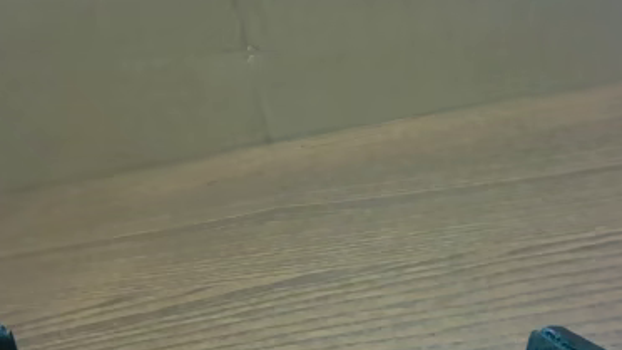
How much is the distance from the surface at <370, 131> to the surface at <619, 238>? I'd say 29.4 centimeters.
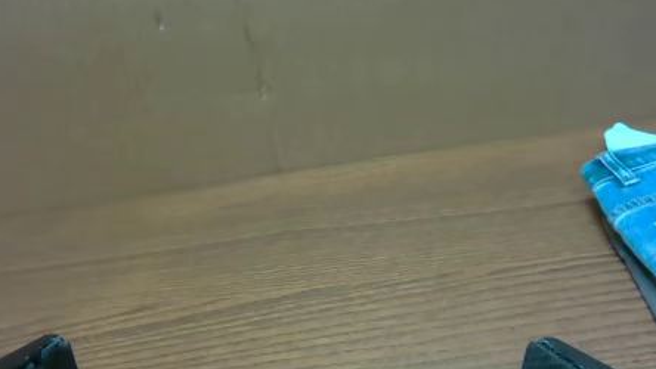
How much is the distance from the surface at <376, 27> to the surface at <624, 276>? I'd say 35.6 centimeters.
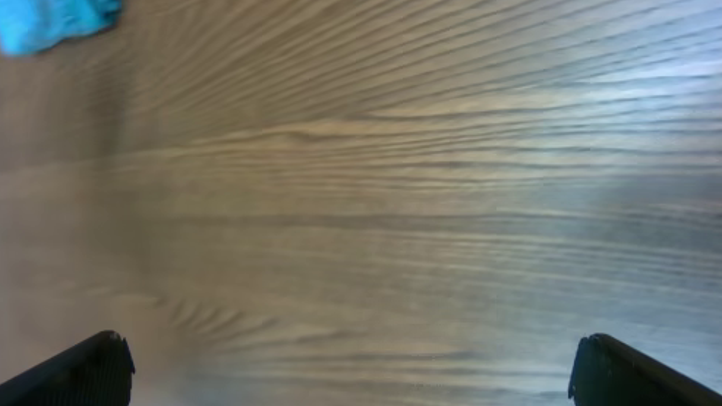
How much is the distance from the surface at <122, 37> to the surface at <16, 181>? I'd say 37.5 centimeters.
